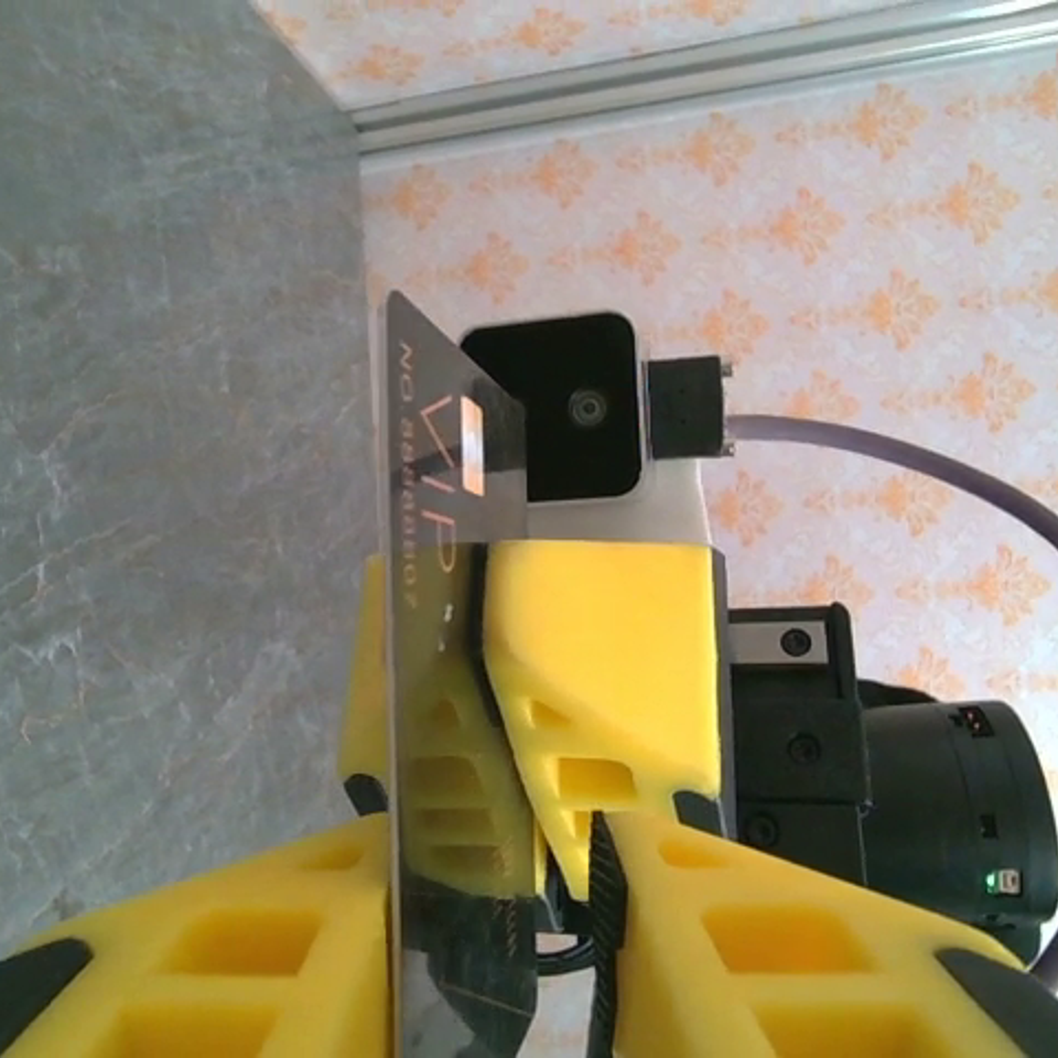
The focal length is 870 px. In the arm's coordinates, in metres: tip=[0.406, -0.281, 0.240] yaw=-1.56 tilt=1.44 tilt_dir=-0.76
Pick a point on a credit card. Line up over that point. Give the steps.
Credit card: at (439, 574)
Going straight down, the gripper lands at: (475, 852)
Gap right in the picture ~ -0.015 m
Gap up in the picture ~ 0.027 m
Picture right, in the arm's axes = (cos(yaw), sin(yaw)) = (cos(-1.56), sin(-1.56)) = (0.011, -1.000)
Picture up, in the arm's axes = (-sin(yaw), cos(yaw)) = (1.000, 0.011)
Move = gap right * picture right + gap up * picture up = -0.015 * (0.011, -1.000) + 0.027 * (1.000, 0.011) = (0.027, 0.015) m
Goal = tip + move = (0.406, -0.281) + (0.027, 0.015) = (0.433, -0.266) m
Distance to move = sqrt(0.027**2 + 0.015**2) = 0.031 m
Lined up already (within 0.02 m)? 0.031 >= 0.02, so no
